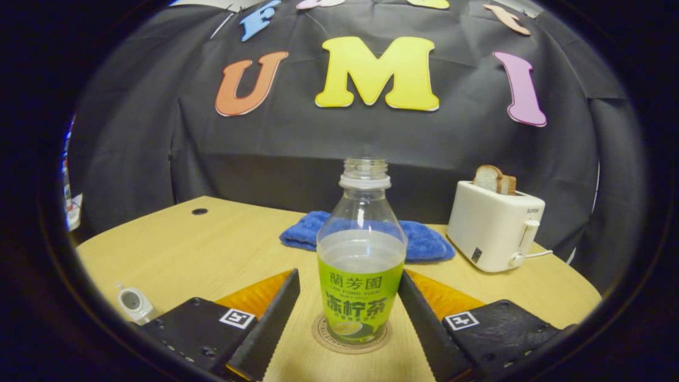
Operator: The point at x=322, y=60 vs the point at x=487, y=275: is the first one farther from the camera? Answer yes or no.
Robot: yes
Operator: Verify: the point at x=254, y=269 has smaller depth from the camera than the point at x=350, y=225. Answer yes or no.
Robot: no
Operator: What's the camera depth reading for the point at x=468, y=282? (in cm) Just the number.
Robot: 24.7
Operator: Find which of the point at x=451, y=318 and the point at x=210, y=195 lies farther from the camera.
Robot: point at x=210, y=195
Operator: I'm wondering how far the point at x=210, y=195 is from the point at x=322, y=60. (in cm) Just the number.
Robot: 73.3
